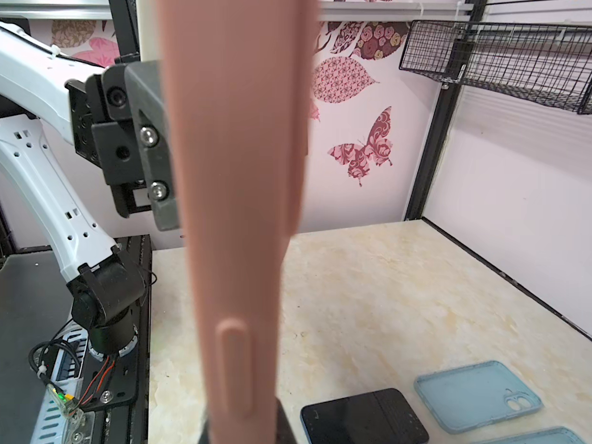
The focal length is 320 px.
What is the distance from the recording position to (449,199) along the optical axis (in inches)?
35.35

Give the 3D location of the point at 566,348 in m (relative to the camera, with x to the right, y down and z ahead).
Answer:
(0.422, 0.191, 0.583)

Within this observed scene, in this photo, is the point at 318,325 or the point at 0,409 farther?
the point at 318,325

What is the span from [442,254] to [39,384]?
2.614 ft

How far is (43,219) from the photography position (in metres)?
0.356

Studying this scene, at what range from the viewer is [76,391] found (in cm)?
38.2

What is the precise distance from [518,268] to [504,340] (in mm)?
225

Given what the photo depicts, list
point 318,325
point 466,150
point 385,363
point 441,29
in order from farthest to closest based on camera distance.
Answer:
point 466,150, point 441,29, point 318,325, point 385,363

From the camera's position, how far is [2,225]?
58.2 centimetres

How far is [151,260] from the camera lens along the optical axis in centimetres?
64.5

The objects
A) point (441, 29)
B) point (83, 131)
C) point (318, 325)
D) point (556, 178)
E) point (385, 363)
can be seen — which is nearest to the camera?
point (83, 131)

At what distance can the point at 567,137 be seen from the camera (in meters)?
0.667

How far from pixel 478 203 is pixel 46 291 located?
3.065 feet

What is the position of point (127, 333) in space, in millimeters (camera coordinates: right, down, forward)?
(-245, 150, 430)

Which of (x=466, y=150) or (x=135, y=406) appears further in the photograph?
(x=466, y=150)

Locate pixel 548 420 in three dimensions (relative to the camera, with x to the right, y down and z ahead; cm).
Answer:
(31.9, 24.1, 46.8)

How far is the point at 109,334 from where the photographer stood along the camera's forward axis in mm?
404

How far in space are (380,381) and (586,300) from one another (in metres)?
0.430

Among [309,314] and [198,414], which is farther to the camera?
[309,314]

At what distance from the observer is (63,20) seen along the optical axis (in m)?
0.509

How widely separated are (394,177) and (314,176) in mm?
236

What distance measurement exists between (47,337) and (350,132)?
0.734m

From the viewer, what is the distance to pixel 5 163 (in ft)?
1.125
